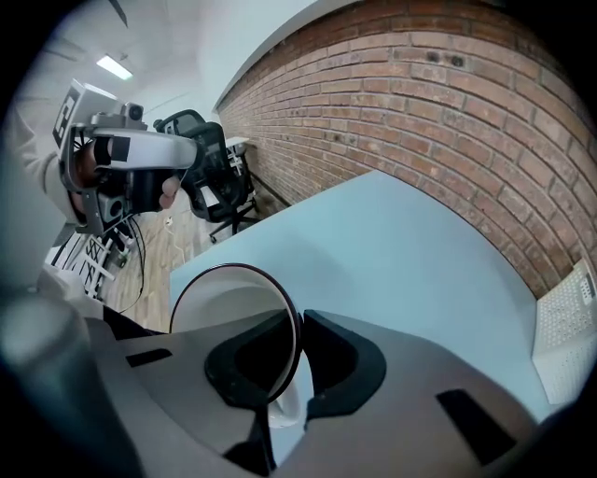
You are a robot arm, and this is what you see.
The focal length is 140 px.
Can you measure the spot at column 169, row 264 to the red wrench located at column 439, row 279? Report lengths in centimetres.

I can't tell, because I don't see any red wrench.

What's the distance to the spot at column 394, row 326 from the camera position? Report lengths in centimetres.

19.0 centimeters

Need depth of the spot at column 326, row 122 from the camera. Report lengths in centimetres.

57.8 centimeters

